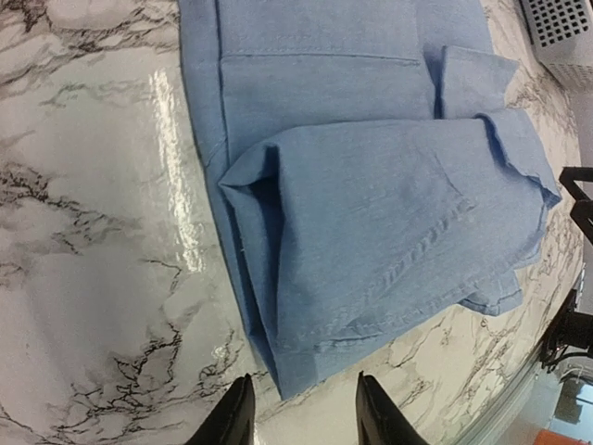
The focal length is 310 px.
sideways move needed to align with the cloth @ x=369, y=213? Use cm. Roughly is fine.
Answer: right by 2
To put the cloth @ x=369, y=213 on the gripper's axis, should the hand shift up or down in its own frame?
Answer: up
